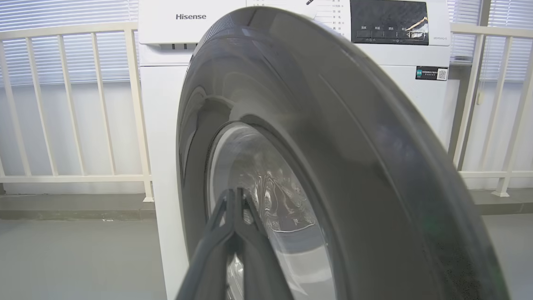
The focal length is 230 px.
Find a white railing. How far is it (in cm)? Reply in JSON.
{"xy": [126, 27], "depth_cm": 103.6}
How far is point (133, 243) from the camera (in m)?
1.030
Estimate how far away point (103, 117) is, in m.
1.182
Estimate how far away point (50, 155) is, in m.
1.228
